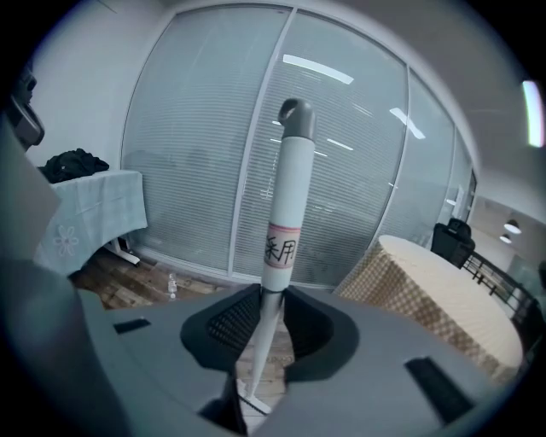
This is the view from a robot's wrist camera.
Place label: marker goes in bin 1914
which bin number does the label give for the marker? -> The label gives bin 1914.
Please tell me the depth of point (337, 293) as seen from the camera. Reply in plain English. -> 0.685 meters, roughly.
How distant is the point at pixel (288, 196) from point (318, 253)? Reply in plain English. -> 0.973 meters
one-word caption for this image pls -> Gripper
From the camera's point of view, which is nearer: point (318, 253) or point (258, 298)? Reply in plain English. -> Pretty sure it's point (258, 298).
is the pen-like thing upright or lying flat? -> Roughly upright
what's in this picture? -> A fisheye view of a gripper holding a white pen-like object with a grey tip, in a room with glass partitions and cloth-covered tables.
Is the point at pixel (288, 196) or is point (258, 259) the farther one from the camera? Reply in plain English. -> point (258, 259)
